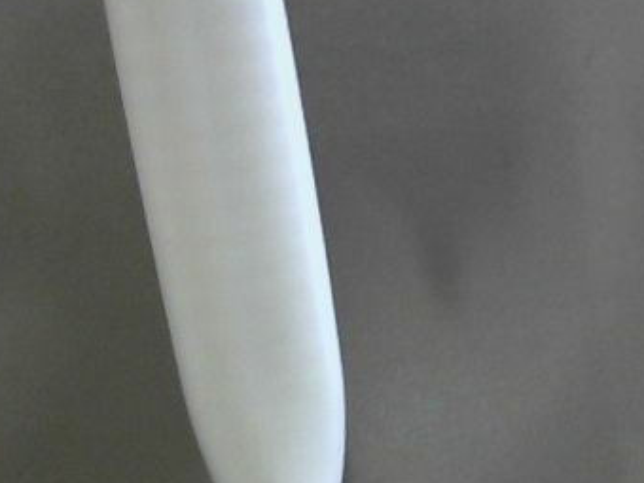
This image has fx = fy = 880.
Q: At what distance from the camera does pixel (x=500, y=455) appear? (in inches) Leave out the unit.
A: 10.6
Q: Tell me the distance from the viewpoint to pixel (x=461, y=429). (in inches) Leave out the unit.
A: 10.5
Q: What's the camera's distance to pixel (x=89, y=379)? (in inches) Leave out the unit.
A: 10.3
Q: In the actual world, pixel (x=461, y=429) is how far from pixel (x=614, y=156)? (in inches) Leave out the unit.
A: 3.7
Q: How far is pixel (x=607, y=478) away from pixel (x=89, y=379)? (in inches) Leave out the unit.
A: 6.3
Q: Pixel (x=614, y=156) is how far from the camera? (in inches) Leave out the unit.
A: 10.1
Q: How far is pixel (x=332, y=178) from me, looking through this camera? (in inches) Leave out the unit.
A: 10.0
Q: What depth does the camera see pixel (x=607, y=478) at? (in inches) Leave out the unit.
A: 10.7
